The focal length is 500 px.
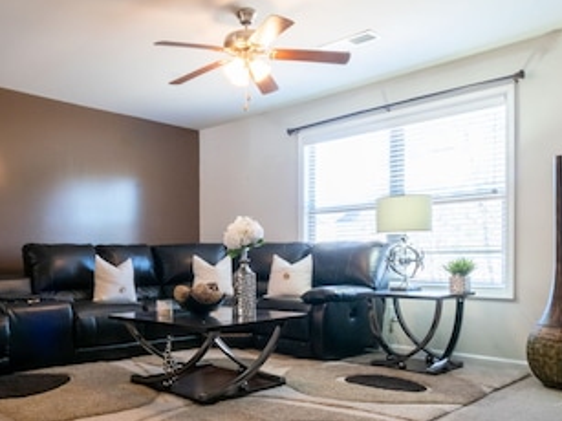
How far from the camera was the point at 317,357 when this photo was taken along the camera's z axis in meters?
4.03

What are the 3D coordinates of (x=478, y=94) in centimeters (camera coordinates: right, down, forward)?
(147, -88, 460)

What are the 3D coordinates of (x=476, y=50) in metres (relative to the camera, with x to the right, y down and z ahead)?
(1.44, -1.21, 4.60)

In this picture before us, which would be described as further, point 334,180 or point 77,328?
point 334,180

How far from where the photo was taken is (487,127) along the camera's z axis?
15.1 ft

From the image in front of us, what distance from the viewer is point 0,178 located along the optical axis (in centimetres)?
423

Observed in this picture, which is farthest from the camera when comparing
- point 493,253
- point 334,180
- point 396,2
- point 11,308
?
point 334,180

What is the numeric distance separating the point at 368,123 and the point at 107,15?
2.71 m

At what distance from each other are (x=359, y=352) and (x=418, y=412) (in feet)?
5.34

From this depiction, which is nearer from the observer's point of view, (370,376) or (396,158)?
(370,376)

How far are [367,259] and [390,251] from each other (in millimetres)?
230

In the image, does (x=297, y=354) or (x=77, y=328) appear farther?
(x=297, y=354)

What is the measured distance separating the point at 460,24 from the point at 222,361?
2893mm

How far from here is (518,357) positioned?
4301 mm

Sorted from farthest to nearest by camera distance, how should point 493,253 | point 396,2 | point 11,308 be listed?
point 493,253 > point 396,2 > point 11,308

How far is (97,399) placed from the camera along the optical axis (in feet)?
8.28

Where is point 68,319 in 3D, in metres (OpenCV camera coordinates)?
(-1.53, 0.78, 3.36)

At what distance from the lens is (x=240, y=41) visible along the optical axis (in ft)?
10.8

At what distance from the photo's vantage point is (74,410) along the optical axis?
7.59 ft

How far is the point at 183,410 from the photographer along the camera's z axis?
2.47m

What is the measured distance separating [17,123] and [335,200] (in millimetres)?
3174

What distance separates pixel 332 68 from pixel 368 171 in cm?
104

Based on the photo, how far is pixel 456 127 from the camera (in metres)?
4.74
